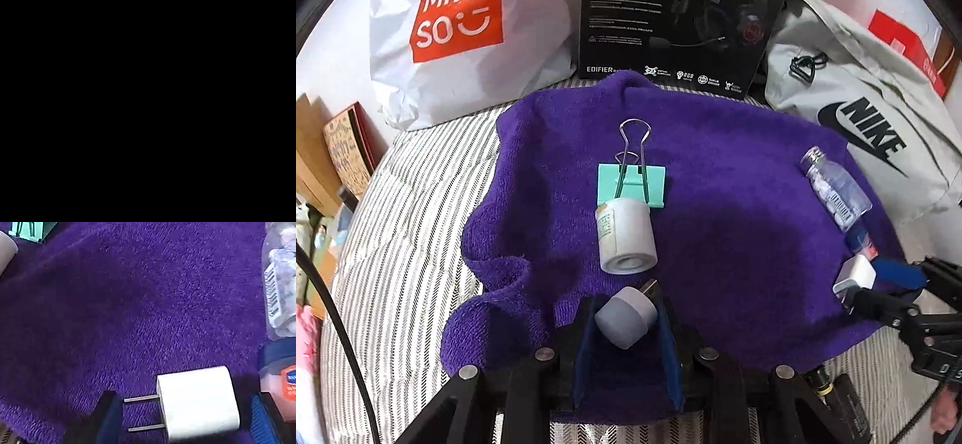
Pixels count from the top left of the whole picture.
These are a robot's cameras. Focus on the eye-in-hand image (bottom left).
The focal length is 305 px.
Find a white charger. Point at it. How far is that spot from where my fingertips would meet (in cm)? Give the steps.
Where the fingertips would meet: pixel (189, 404), depth: about 12.9 cm
White charger: pixel (198, 403), depth: about 11.5 cm
Ahead = object depth - fingertip depth = 11.5 - 12.9 = -1.4 cm
Right of the fingertips: about 0.3 cm
Down from the fingertips: about -0.5 cm
Distance = sqrt(ahead^2 + right^2 + down^2) = sqrt((-1.4)^2 + 0.3^2 + (-0.5)^2) = 1.5 cm
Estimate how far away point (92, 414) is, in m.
0.098
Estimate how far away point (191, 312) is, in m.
0.163
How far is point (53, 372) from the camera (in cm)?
15.6
